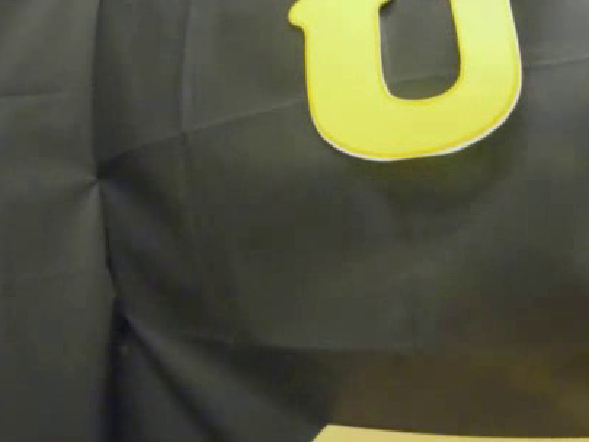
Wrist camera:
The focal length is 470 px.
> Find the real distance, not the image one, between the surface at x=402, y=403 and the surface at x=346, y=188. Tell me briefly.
Straight line: 371 millimeters.
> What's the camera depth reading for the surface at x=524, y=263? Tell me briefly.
Depth: 523 millimeters.
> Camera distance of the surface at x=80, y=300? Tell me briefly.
Approximately 844 millimeters.
